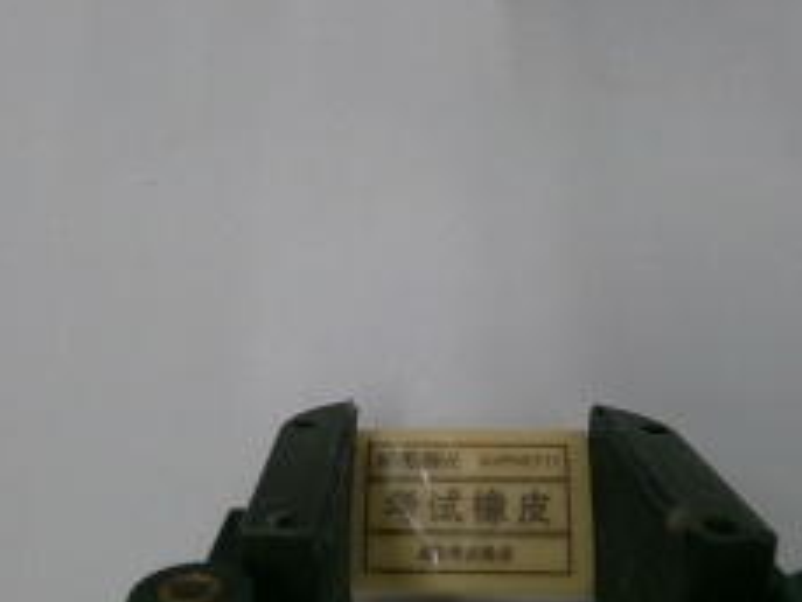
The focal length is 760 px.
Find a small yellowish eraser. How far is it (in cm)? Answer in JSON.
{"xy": [471, 519], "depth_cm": 8.4}
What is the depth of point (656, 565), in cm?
7.2
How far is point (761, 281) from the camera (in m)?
0.12
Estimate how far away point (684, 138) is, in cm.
13.1
